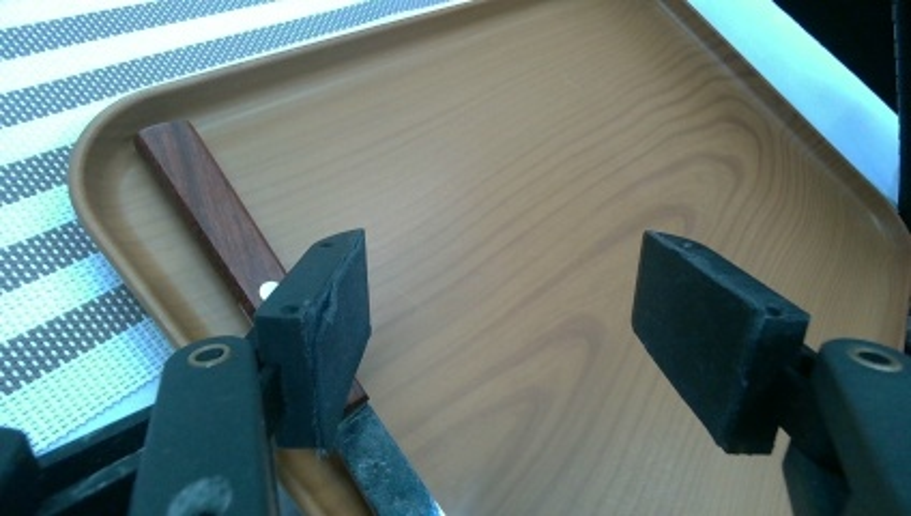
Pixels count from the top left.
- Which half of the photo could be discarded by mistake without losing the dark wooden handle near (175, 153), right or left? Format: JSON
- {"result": "right"}
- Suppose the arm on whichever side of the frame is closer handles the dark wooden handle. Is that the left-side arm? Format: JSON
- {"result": "yes"}
